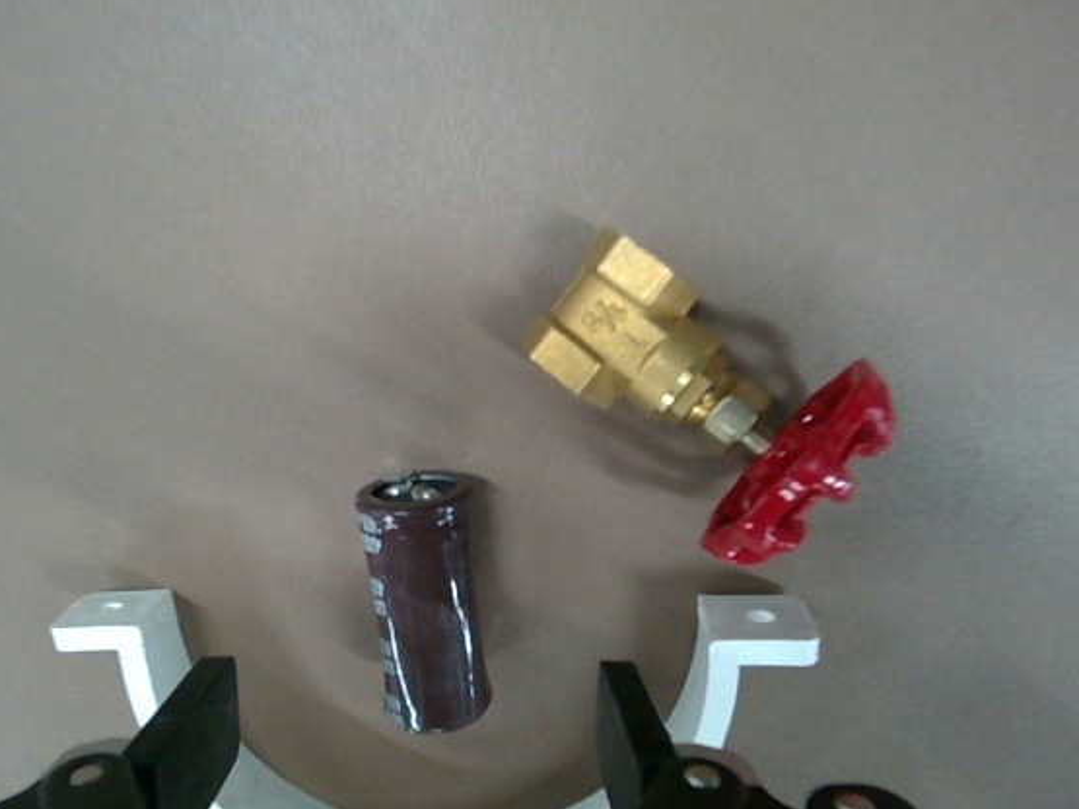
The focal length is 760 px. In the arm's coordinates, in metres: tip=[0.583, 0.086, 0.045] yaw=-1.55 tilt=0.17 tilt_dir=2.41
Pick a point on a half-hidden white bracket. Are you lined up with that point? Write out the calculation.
Half-hidden white bracket: pixel (722, 685)
Spot straight below the gripper: (432, 659)
Gap right in the image ~ 0.071 m
Gap up in the image ~ -0.005 m
Image right, in the arm's axes = (cos(yaw), sin(yaw)) = (cos(-1.55), sin(-1.55)) = (0.021, -1.000)
Image up, in the arm's axes = (-sin(yaw), cos(yaw)) = (1.000, 0.021)
Move = gap right * image right + gap up * image up = 0.071 * (0.021, -1.000) + (-0.005) * (1.000, 0.021) = (-0.004, -0.071) m
Goal = tip + move = (0.583, 0.086) + (-0.004, -0.071) = (0.579, 0.015) m
Length of the move = sqrt((-0.004)**2 + (-0.071)**2) = 0.071 m
Lined up (within 0.02 m)? 0.071 >= 0.02, so no
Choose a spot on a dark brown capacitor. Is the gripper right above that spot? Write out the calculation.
Dark brown capacitor: pixel (424, 599)
Spot straight below the gripper: (432, 659)
Gap right in the image ~ -0.002 m
Gap up in the image ~ 0.016 m
Image right, in the arm's axes = (cos(yaw), sin(yaw)) = (cos(-1.55), sin(-1.55)) = (0.021, -1.000)
Image up, in the arm's axes = (-sin(yaw), cos(yaw)) = (1.000, 0.021)
Move = gap right * image right + gap up * image up = -0.002 * (0.021, -1.000) + 0.016 * (1.000, 0.021) = (0.016, 0.002) m
Goal = tip + move = (0.583, 0.086) + (0.016, 0.002) = (0.599, 0.088) m
Length of the move = sqrt(0.016**2 + 0.002**2) = 0.016 m
Lined up (within 0.02 m)? 0.016 < 0.02, so yes
